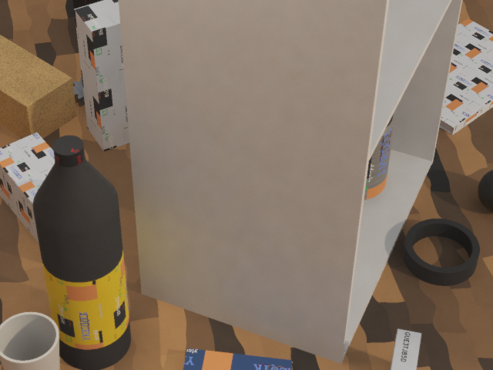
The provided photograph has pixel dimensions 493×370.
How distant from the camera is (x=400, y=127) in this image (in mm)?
1504

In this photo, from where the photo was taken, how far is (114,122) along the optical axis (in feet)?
4.951

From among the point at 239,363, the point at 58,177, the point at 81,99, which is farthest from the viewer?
the point at 81,99

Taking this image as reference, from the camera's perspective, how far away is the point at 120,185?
1488 mm

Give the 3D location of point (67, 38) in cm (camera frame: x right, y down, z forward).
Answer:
(-28.2, -23.1, 172.3)

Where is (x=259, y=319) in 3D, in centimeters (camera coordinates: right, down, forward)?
(1.6, 15.8, 128.7)

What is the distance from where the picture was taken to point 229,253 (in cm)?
123.1

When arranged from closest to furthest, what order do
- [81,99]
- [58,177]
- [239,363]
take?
1. [58,177]
2. [239,363]
3. [81,99]

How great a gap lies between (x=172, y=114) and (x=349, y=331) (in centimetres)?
36.5

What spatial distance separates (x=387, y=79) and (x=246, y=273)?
0.274m

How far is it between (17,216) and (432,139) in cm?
56.7

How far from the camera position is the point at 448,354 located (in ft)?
4.235

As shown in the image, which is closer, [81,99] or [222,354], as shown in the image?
[222,354]

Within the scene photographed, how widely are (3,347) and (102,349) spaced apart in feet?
0.391

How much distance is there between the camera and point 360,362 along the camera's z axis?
1281 millimetres

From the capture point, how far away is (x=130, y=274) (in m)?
1.374

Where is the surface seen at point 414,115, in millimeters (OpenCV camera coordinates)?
(227, -94, 1479)

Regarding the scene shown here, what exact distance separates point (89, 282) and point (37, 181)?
0.871 ft

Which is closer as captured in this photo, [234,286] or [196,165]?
[196,165]

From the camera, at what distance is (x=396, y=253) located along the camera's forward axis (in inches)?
55.35

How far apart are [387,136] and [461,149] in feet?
0.664

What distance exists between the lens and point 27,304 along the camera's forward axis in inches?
52.58
